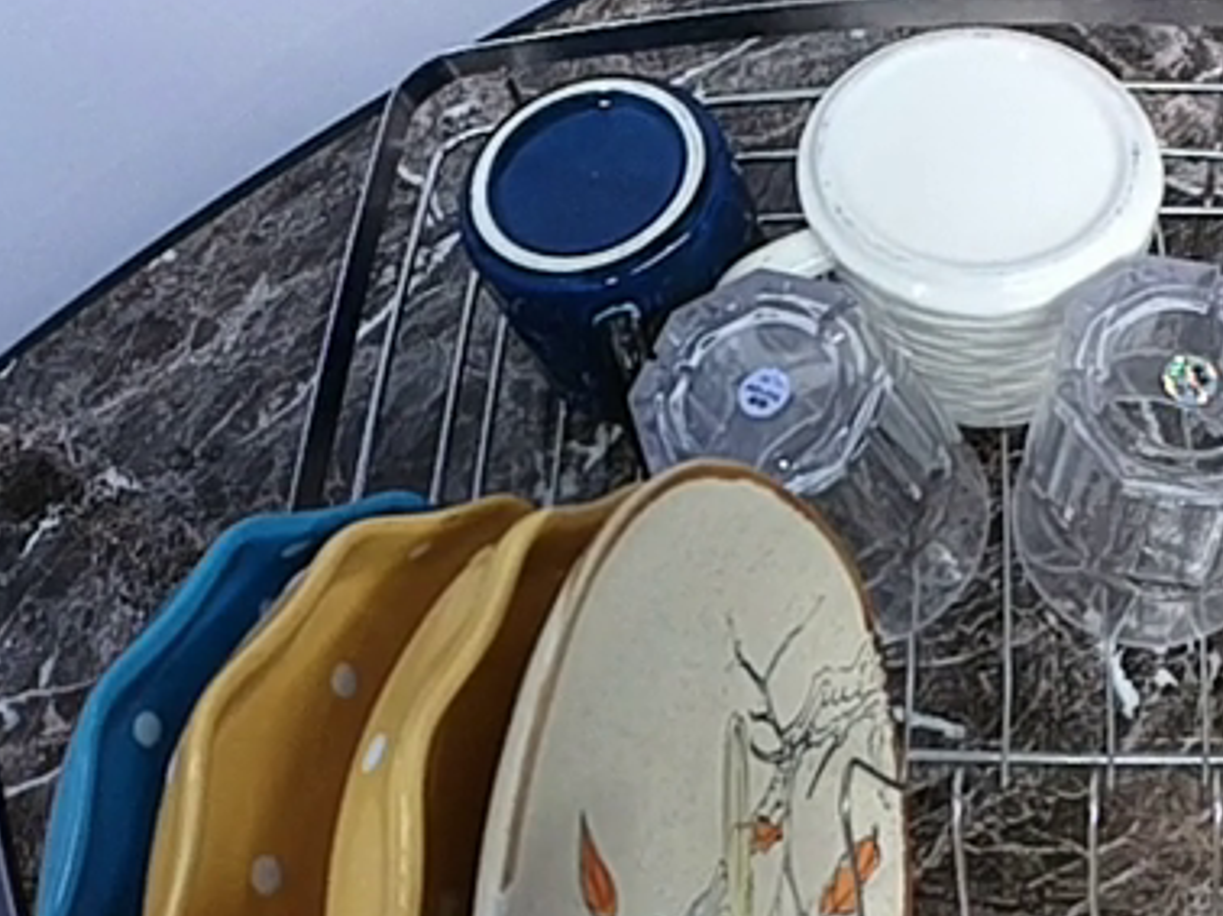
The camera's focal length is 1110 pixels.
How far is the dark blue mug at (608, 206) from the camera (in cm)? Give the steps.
Physical span ≈ 8.6 cm
Endpoints: (514, 332), (689, 99)
Apparent span = √((689 - 514)² + (332 - 99)²) = 291 px
Depth = focal length · physical span / apparent span = 1110 · 8.6 / 291 = 32.8 cm
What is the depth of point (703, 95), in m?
0.448
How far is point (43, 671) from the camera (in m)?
0.446
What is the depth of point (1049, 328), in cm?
26.8
